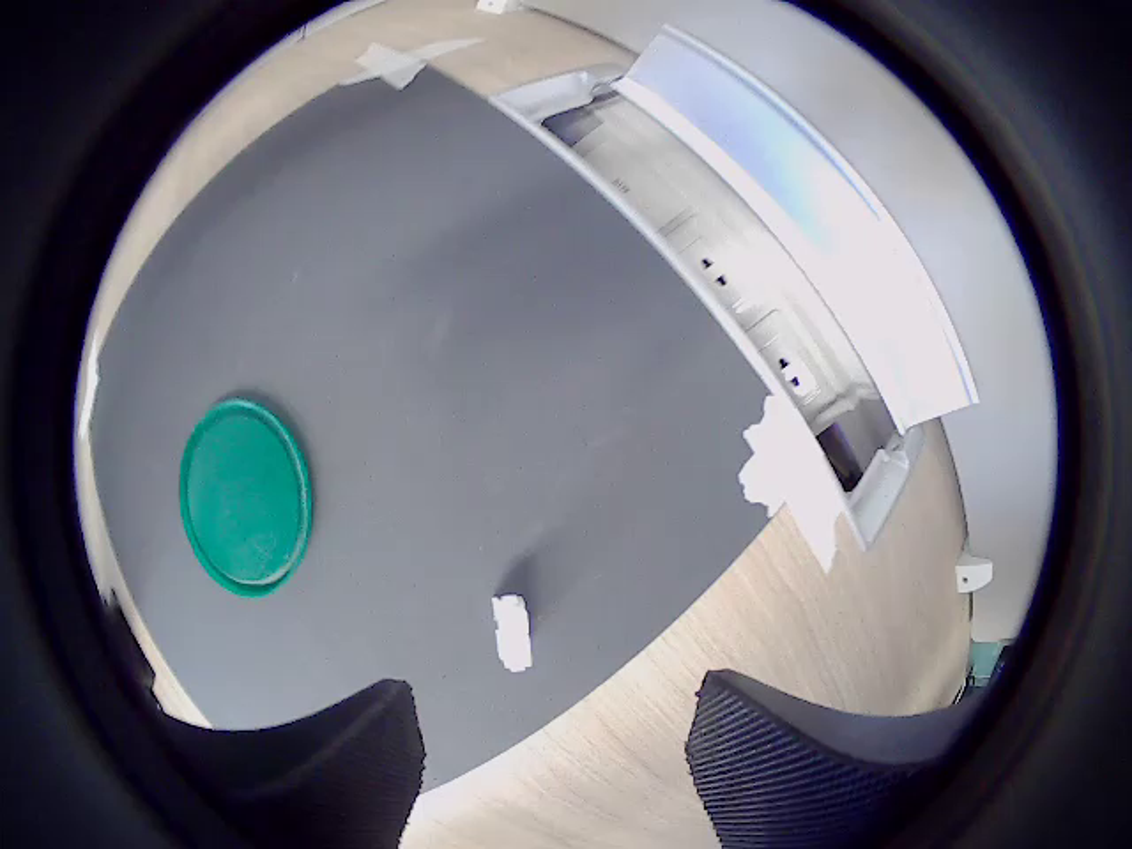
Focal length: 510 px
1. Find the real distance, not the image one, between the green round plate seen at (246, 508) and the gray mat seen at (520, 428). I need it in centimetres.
13.0
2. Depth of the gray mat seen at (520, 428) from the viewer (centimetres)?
19.9
